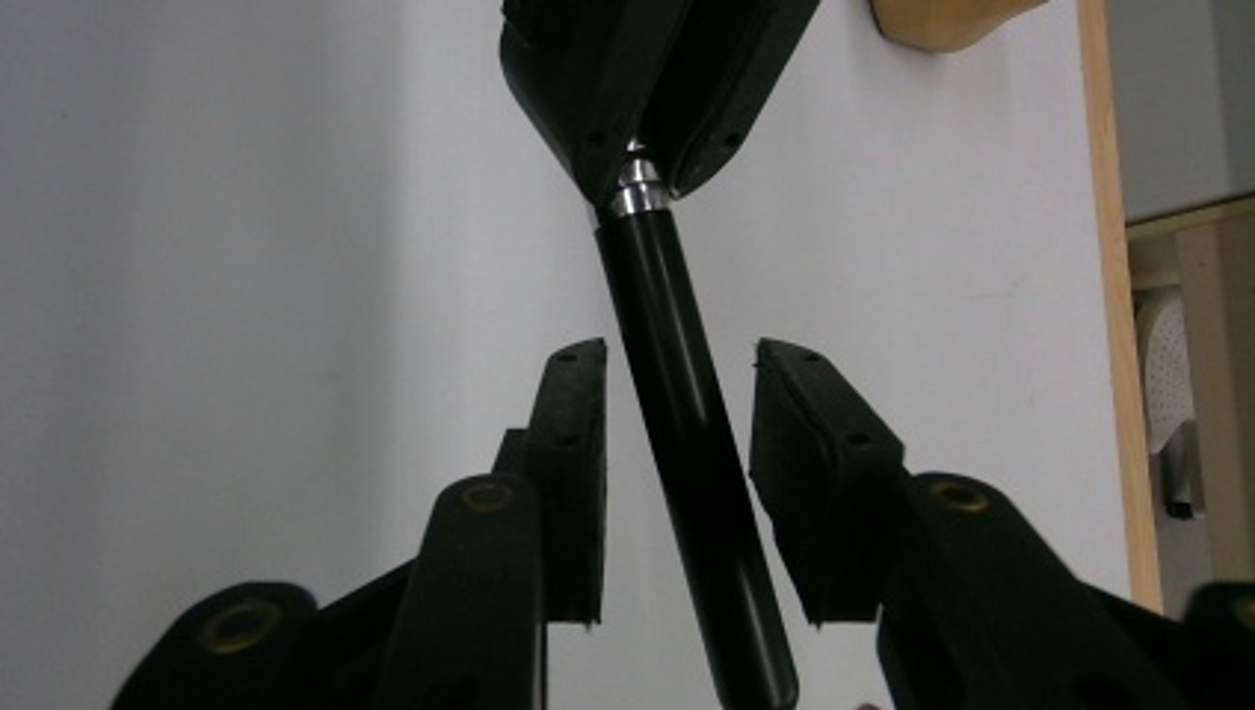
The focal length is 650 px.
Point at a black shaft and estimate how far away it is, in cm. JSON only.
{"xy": [643, 258], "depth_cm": 9.2}
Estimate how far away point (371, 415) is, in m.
0.168
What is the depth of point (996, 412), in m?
0.317
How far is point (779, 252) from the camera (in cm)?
25.2
